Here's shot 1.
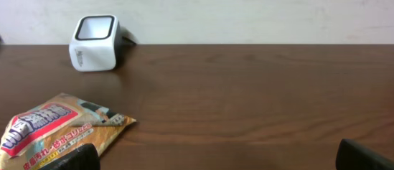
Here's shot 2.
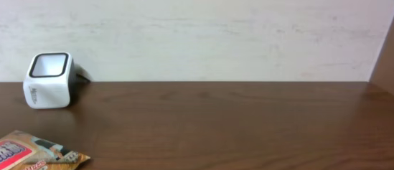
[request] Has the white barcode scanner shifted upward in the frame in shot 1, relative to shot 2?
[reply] yes
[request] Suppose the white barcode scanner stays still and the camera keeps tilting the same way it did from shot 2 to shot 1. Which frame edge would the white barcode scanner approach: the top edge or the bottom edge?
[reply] the top edge
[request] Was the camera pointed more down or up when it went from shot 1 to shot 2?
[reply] up
